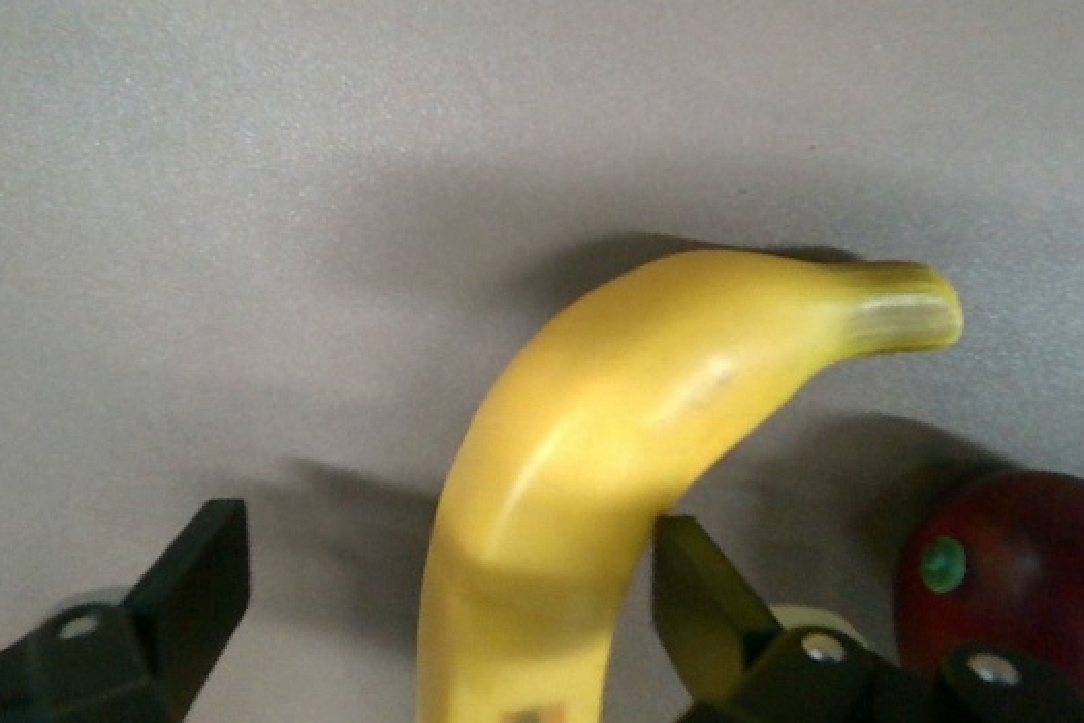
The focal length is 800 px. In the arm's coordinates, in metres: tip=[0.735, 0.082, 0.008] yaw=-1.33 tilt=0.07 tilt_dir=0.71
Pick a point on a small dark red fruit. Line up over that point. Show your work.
Small dark red fruit: at (1035, 562)
Going straight down, the gripper lands at: (451, 555)
Error right in the image ~ 0.097 m
Error up in the image ~ 0.011 m
Image right, in the arm's axes = (cos(yaw), sin(yaw)) = (cos(-1.33), sin(-1.33)) = (0.238, -0.971)
Image up, in the arm's axes = (-sin(yaw), cos(yaw)) = (0.971, 0.238)
Move = error right * image right + error up * image up = 0.097 * (0.238, -0.971) + 0.011 * (0.971, 0.238) = (0.034, -0.092) m
Goal = tip + move = (0.735, 0.082) + (0.034, -0.092) = (0.769, -0.010) m
Distance to move = sqrt(0.034**2 + (-0.092)**2) = 0.098 m
Lined up before the move (within 0.02 m)? 0.098 >= 0.02, so no
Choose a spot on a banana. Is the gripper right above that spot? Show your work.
Banana: at (630, 393)
Going straight down, the gripper lands at: (451, 555)
Error right in the image ~ 0.034 m
Error up in the image ~ 0.038 m
Image right, in the arm's axes = (cos(yaw), sin(yaw)) = (cos(-1.33), sin(-1.33)) = (0.238, -0.971)
Image up, in the arm's axes = (-sin(yaw), cos(yaw)) = (0.971, 0.238)
Move = error right * image right + error up * image up = 0.034 * (0.238, -0.971) + 0.038 * (0.971, 0.238) = (0.045, -0.024) m
Goal = tip + move = (0.735, 0.082) + (0.045, -0.024) = (0.780, 0.058) m
Distance to move = sqrt(0.045**2 + (-0.024)**2) = 0.051 m
Lined up (within 0.02 m)? 0.051 >= 0.02, so no
